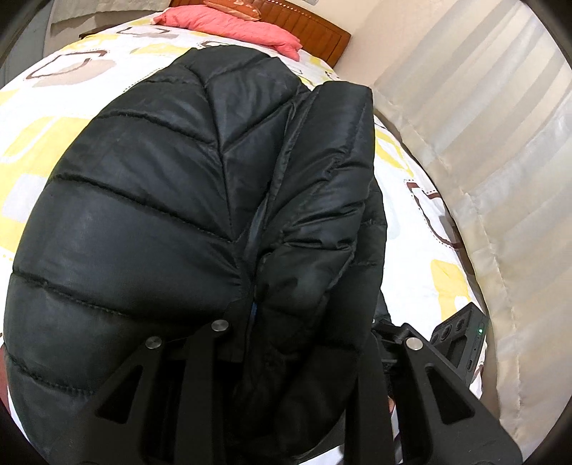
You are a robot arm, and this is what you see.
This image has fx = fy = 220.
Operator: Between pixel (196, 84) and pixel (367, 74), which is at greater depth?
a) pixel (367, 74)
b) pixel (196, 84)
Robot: a)
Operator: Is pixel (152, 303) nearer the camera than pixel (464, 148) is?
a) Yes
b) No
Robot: a)
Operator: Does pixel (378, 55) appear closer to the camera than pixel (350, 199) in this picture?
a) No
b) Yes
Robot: a)
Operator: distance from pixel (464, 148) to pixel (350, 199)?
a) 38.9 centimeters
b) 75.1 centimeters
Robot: b)
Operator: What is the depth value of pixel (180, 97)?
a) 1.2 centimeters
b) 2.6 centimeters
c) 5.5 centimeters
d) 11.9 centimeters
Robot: d)
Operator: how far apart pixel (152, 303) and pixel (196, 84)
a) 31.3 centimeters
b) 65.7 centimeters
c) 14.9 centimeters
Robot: c)
